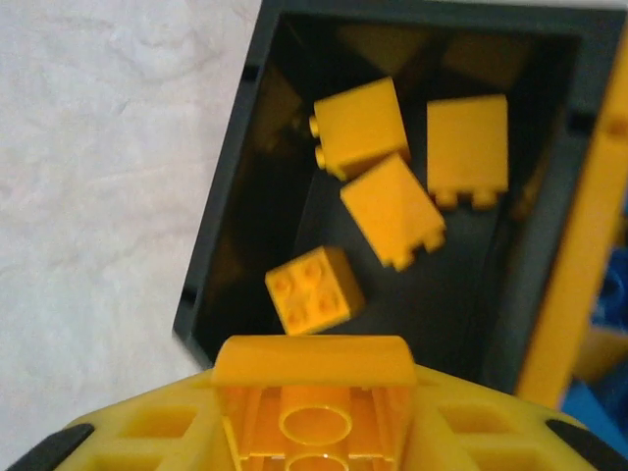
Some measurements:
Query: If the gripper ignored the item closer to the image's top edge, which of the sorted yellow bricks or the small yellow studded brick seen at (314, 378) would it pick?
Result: the small yellow studded brick
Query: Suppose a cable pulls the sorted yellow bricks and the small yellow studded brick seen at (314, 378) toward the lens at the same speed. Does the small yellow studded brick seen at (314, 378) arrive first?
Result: yes
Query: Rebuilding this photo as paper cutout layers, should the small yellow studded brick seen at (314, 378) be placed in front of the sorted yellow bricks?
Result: yes
